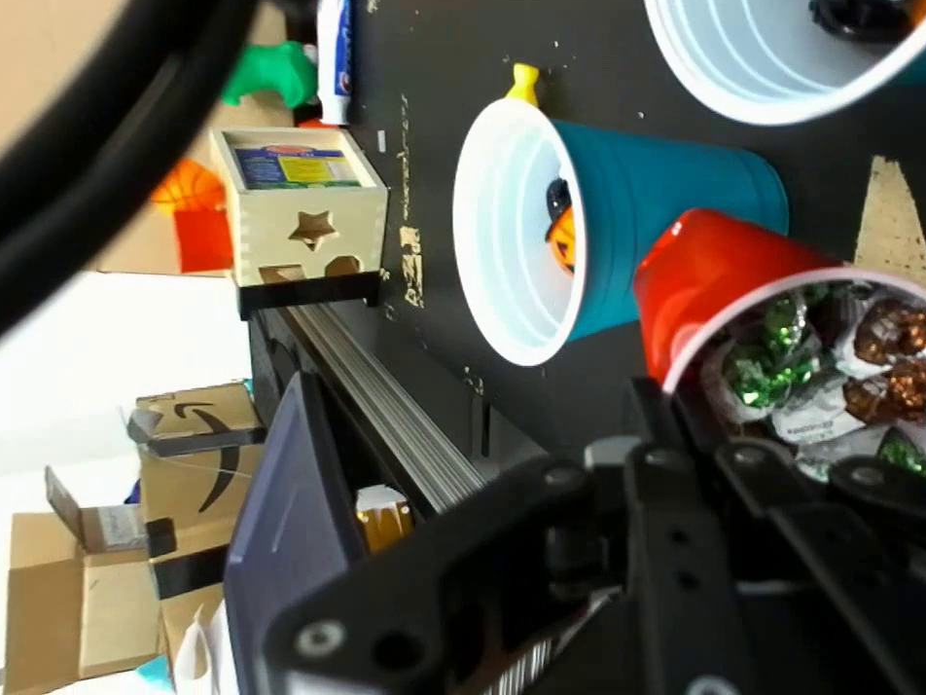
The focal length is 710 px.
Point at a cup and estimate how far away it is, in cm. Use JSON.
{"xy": [638, 177], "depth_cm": 25.2}
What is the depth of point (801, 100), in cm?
19.1
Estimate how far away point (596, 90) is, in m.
0.406
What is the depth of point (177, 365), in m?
1.274
